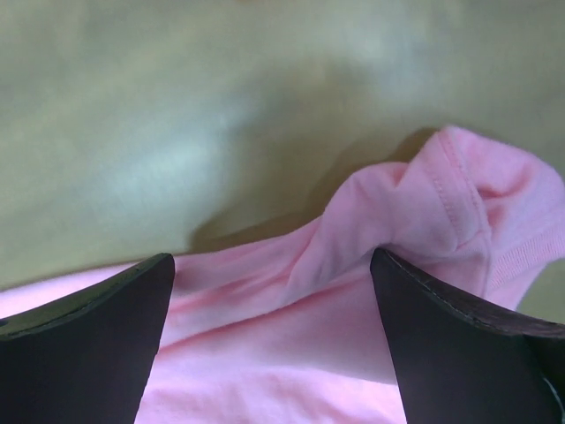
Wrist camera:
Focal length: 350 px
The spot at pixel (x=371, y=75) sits 0.130 meters from the camera.
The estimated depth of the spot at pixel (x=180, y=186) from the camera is 0.152 meters.
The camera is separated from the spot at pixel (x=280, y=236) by 0.152 meters.
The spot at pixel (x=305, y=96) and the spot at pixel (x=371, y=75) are 0.025 meters apart.
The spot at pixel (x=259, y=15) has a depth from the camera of 0.128 meters.
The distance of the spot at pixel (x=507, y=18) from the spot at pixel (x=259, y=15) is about 0.087 meters.
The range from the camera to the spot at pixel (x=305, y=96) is 0.135 meters.
